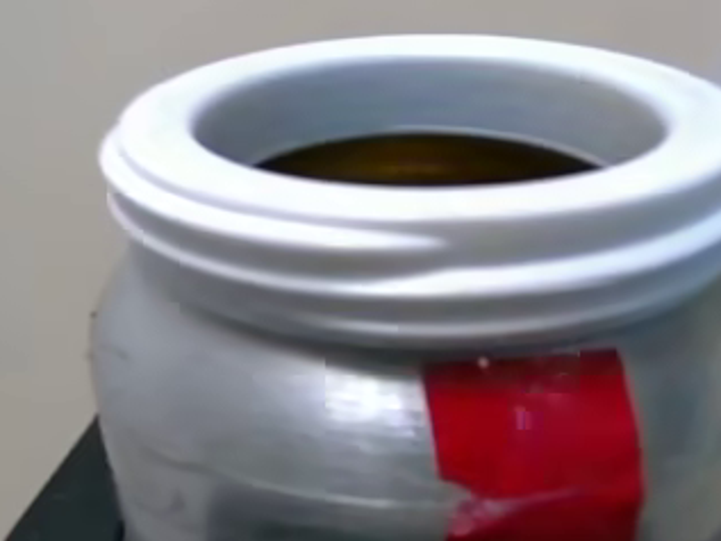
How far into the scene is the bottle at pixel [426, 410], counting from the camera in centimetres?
The camera's distance to the bottle at pixel [426, 410] comes out to 6.5 centimeters.
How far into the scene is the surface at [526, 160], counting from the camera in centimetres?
The camera's distance to the surface at [526, 160] comes out to 9.8 centimeters.
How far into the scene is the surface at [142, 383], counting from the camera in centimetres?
The camera's distance to the surface at [142, 383] comes out to 7.2 centimeters.
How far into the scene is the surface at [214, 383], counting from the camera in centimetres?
The camera's distance to the surface at [214, 383] comes out to 6.9 centimeters.
